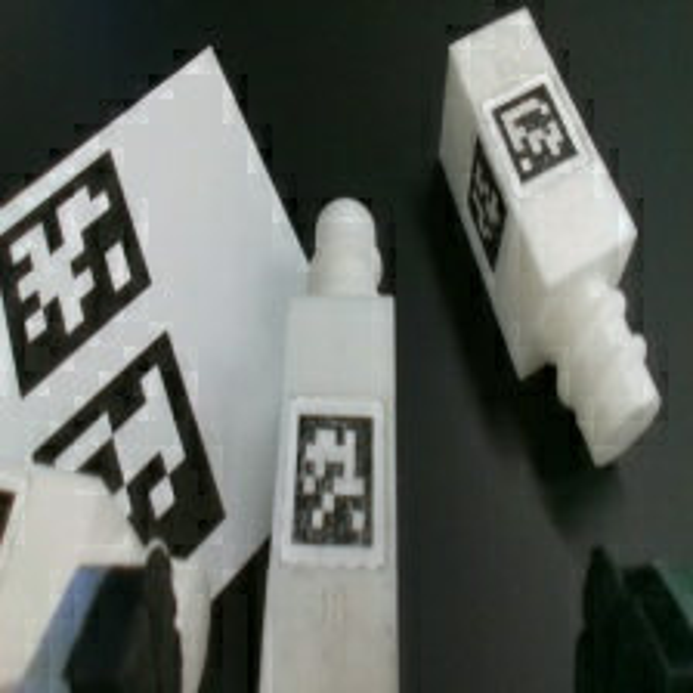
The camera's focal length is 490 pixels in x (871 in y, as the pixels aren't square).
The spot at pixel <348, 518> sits twelve centimetres from the camera.
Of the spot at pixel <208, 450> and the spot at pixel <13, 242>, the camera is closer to the spot at pixel <208, 450>.
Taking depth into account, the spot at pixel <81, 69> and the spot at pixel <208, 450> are thirteen centimetres apart.
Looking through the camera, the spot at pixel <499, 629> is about fourteen centimetres away.
